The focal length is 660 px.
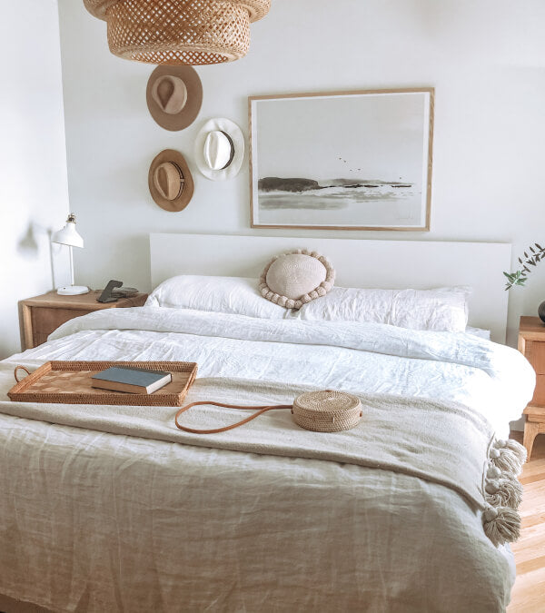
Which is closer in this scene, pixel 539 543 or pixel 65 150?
pixel 539 543

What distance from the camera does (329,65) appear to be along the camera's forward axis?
3.38 m

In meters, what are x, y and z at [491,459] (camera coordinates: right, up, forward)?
(0.59, -0.41, 1.77)

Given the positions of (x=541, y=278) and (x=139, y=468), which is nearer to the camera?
(x=139, y=468)

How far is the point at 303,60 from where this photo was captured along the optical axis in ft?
11.2

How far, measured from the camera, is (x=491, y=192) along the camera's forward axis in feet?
10.6

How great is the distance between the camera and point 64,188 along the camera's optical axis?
3.99 meters

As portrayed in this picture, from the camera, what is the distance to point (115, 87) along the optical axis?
379 cm

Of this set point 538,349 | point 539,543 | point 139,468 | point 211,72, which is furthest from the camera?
point 211,72

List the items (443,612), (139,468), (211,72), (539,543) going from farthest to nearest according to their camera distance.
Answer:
1. (211,72)
2. (539,543)
3. (139,468)
4. (443,612)

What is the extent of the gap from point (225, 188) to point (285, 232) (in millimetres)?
425

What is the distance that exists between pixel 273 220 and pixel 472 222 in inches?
40.7

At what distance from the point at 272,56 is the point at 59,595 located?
2.79m

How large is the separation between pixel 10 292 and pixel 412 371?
2.35 m

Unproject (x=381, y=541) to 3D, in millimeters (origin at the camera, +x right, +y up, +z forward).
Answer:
(230, -500, 1406)

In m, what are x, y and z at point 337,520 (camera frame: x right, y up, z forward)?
(0.14, -0.46, 1.44)

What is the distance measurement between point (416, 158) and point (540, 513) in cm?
174

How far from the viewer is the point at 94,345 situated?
8.89 ft

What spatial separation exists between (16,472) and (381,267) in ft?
7.13

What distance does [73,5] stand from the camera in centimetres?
380

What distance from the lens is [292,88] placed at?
3.46 metres

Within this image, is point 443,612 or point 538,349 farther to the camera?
point 538,349

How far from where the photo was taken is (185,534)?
150 cm
